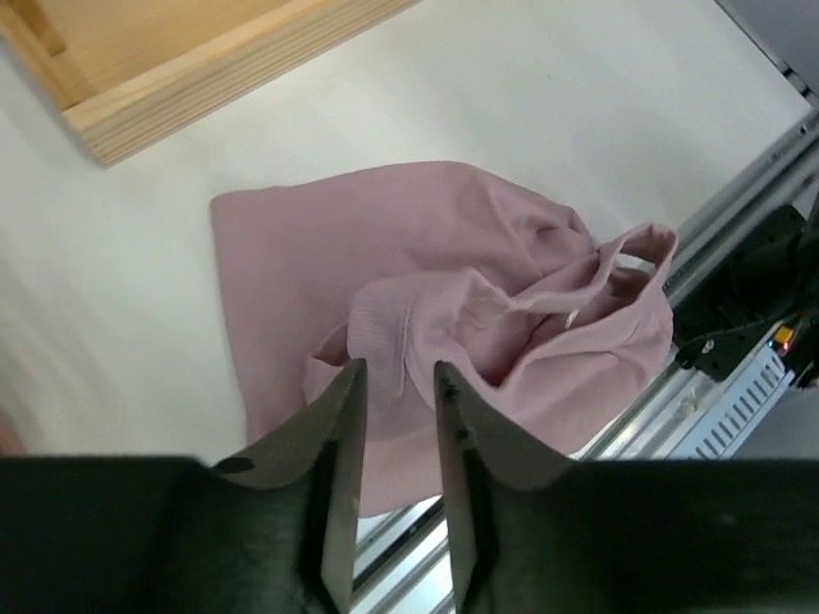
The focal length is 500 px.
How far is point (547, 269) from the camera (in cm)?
37.9
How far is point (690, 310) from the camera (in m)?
0.429
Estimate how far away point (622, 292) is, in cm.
38.5
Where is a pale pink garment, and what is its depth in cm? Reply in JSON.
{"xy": [405, 267], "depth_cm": 39.2}
